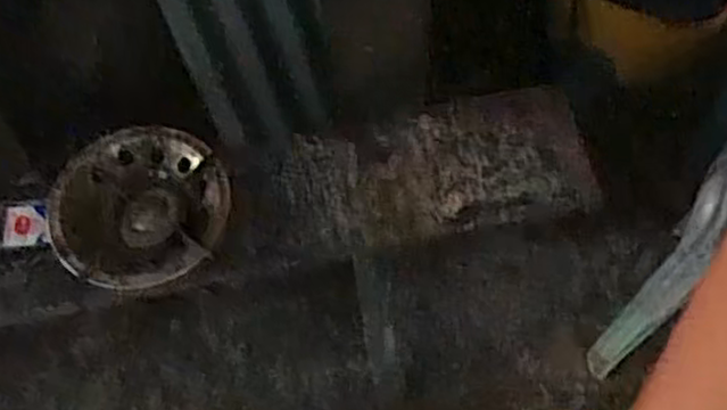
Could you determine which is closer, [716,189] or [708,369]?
[708,369]

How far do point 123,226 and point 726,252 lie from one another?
0.802 m

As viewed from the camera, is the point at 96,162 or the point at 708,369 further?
the point at 96,162

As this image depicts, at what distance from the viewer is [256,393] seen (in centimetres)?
129.4

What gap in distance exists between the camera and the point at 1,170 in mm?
1074

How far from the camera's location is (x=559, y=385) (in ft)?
4.424

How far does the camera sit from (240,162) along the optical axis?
1.212m

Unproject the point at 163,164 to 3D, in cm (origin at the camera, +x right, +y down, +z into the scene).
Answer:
(-24.8, -5.0, 108.1)

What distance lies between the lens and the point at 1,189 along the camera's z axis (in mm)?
1071

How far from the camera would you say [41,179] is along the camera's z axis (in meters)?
1.089

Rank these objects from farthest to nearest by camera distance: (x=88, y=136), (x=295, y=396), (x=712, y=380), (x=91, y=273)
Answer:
1. (x=295, y=396)
2. (x=88, y=136)
3. (x=91, y=273)
4. (x=712, y=380)

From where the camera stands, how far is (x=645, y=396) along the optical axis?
0.385 metres

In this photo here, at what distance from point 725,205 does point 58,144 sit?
82.0 cm

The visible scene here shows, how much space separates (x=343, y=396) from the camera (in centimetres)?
130.0

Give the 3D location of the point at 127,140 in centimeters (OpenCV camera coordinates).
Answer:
(-29.2, -8.0, 108.2)

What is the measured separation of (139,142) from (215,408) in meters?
0.445

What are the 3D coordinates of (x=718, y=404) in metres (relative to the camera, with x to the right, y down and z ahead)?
(0.150, 0.084, 0.362)

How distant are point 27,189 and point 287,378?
0.457 metres

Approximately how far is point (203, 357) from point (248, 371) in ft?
0.238

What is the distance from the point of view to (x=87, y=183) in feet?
3.487

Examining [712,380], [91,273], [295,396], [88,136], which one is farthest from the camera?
[295,396]

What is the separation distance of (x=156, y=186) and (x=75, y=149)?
127 mm

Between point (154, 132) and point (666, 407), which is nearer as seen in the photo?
point (666, 407)
